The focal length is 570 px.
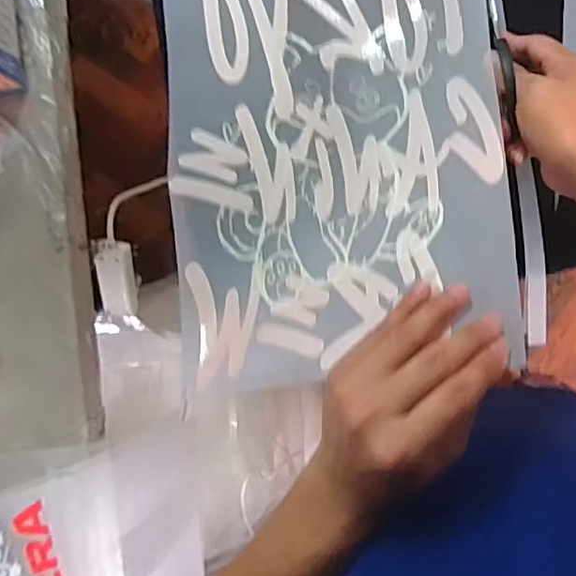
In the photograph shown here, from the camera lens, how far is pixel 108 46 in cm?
163.1

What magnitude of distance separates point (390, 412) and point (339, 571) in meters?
0.110

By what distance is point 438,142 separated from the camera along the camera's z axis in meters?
0.411

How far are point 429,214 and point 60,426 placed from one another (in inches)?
19.30

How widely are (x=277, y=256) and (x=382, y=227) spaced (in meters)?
0.101

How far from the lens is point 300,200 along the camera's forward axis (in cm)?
48.1

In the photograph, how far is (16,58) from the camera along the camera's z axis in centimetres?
67.9

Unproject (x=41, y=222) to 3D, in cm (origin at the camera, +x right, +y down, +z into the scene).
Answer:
(-25.9, -7.8, 68.8)

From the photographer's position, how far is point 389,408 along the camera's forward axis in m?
0.300

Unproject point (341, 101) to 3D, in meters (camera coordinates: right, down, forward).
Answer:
(0.052, -0.162, 0.480)

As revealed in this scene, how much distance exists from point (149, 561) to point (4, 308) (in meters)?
0.339

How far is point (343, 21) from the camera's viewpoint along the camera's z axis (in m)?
0.480

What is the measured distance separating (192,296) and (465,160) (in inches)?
10.08

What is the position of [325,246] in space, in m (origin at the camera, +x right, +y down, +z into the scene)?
(0.036, -0.035, 0.447)

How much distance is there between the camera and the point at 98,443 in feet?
2.275

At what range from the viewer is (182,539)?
79.5cm

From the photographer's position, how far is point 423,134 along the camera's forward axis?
42.4cm

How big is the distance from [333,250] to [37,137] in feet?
1.377
